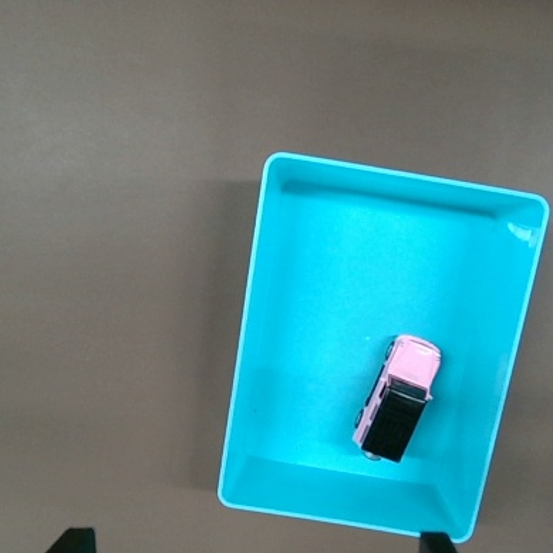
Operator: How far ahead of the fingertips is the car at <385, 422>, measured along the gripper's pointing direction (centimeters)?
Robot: 37.2 cm
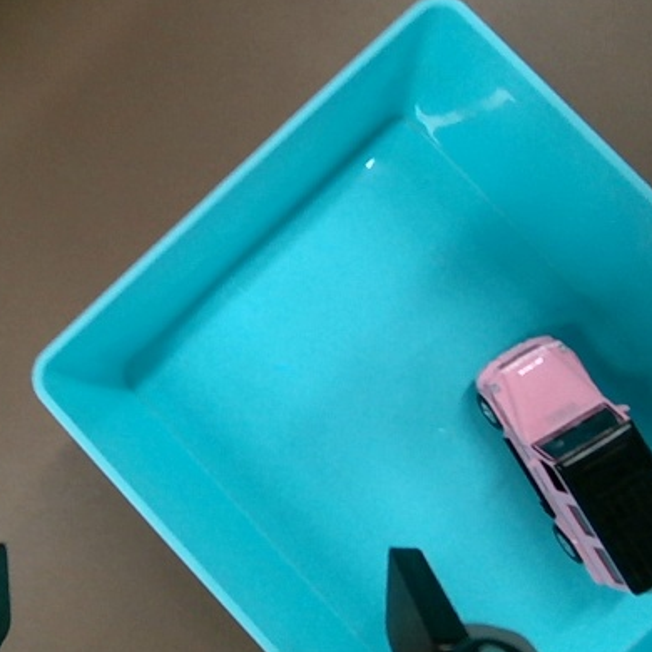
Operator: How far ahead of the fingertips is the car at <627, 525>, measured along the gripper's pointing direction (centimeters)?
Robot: 12.7 cm
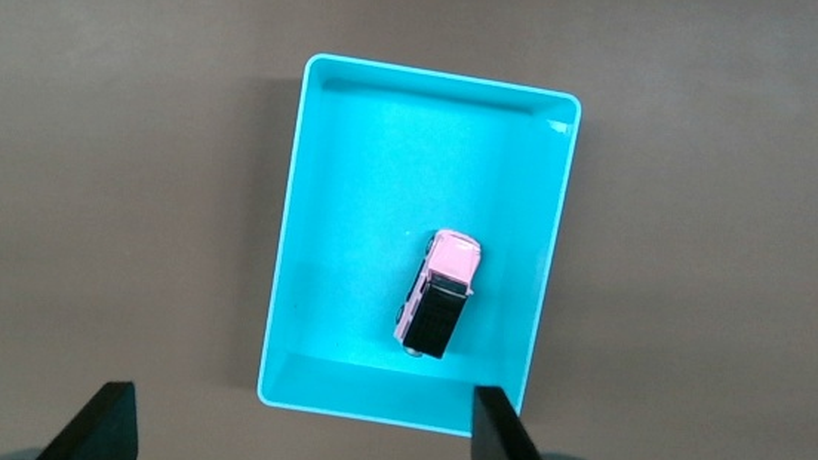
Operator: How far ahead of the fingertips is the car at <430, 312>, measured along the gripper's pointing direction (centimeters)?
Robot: 38.7 cm
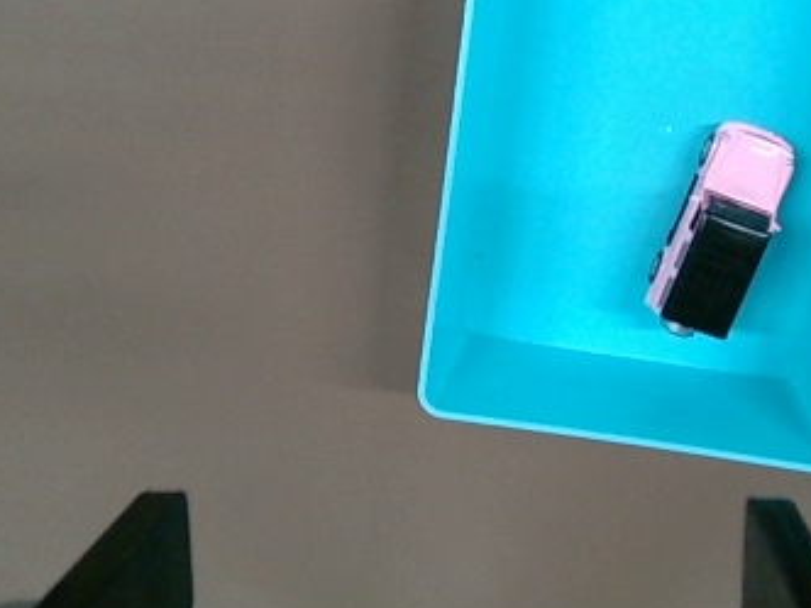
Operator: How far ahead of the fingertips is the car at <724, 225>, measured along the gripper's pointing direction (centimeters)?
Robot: 37.7 cm
